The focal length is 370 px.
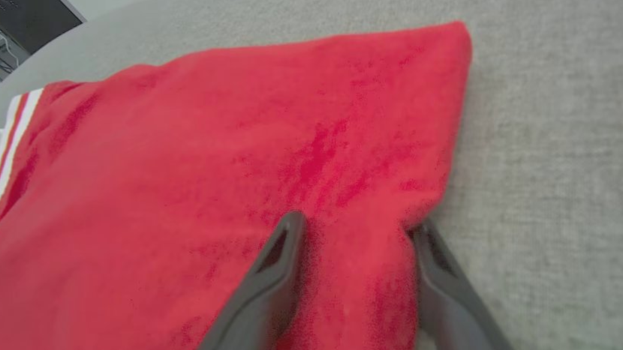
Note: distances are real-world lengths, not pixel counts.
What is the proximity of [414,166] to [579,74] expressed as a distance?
56 mm

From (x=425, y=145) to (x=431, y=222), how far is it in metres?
0.022

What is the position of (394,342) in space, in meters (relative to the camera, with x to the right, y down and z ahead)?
(0.018, 0.037, 0.076)

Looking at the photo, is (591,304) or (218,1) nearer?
(591,304)

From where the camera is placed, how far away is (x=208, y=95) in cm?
14.4

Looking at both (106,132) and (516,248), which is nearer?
(516,248)

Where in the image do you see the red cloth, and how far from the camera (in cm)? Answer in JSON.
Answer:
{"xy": [182, 199], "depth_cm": 12.1}

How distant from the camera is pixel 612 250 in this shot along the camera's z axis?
0.068m

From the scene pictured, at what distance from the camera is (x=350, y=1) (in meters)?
0.183

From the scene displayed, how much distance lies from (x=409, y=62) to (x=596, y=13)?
0.064 metres

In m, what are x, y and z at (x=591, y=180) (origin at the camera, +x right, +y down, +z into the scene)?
(0.065, 0.001, 0.078)

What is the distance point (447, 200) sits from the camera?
0.306 ft

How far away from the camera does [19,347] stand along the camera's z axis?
12.0 centimetres

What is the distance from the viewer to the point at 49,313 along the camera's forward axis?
4.75 inches

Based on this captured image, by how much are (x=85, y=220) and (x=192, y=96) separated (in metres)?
0.057

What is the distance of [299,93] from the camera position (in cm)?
12.7

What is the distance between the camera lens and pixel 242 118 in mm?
131

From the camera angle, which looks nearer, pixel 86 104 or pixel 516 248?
pixel 516 248
